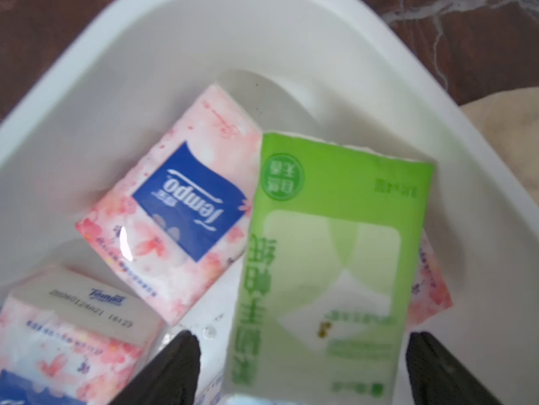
Question: Need to know: does aligning with the pink-and-blue packs at pixel 178,209 require a leftward move of the jaws?
a. No
b. Yes
Answer: b

Question: If I'm looking through this camera, how far away is the pink-and-blue packs at pixel 178,209?
a. 19.6 cm
b. 10.1 cm
Answer: b

